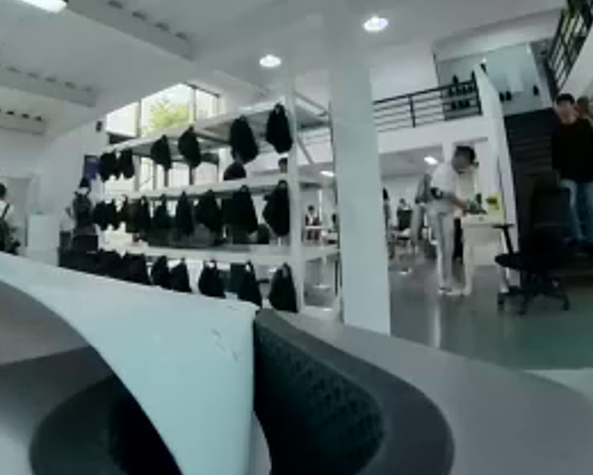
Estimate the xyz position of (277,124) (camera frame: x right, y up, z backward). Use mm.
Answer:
(-96, 570, -1700)

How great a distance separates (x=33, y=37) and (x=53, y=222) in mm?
3127

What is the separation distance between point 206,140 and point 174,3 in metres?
1.114

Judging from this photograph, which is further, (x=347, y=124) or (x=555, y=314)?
(x=555, y=314)

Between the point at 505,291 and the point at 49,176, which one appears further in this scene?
the point at 49,176

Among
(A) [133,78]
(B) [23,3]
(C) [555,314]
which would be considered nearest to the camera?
(B) [23,3]

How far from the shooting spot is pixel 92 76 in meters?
3.208

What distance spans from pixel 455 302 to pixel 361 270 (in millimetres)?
1754

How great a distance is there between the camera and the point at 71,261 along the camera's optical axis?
2699 millimetres

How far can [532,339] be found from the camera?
2.143 m

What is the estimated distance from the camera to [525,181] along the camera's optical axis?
3.216 meters

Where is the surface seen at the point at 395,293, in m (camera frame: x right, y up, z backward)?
(1.118, -0.654, -4.009)

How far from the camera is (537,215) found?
2942mm

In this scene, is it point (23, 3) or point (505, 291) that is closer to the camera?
point (23, 3)

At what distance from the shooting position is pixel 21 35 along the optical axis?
2.174m

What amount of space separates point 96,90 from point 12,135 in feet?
6.195

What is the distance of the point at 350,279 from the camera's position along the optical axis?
6.950ft

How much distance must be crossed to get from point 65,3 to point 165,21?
3.406ft

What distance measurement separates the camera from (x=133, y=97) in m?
3.365

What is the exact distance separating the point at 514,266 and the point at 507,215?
66.8 centimetres

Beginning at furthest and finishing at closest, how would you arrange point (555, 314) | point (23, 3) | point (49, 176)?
point (49, 176), point (555, 314), point (23, 3)

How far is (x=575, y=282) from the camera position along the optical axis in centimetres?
303.4

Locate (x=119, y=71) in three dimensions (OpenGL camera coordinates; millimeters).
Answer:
(-1930, 1719, -3158)
